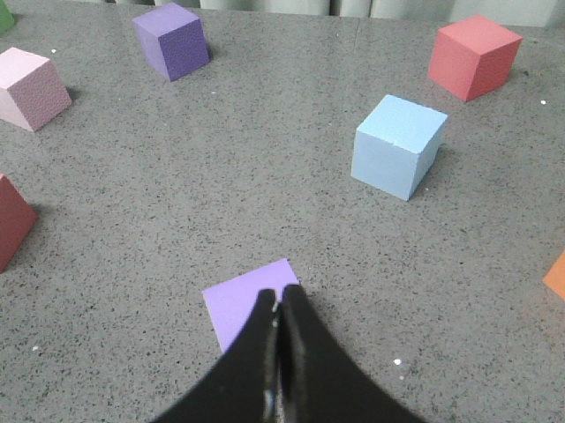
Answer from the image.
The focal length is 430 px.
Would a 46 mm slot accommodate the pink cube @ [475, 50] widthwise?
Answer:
nope
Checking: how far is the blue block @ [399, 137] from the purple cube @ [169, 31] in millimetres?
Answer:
299 mm
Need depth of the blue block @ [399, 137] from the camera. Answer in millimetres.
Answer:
371 mm
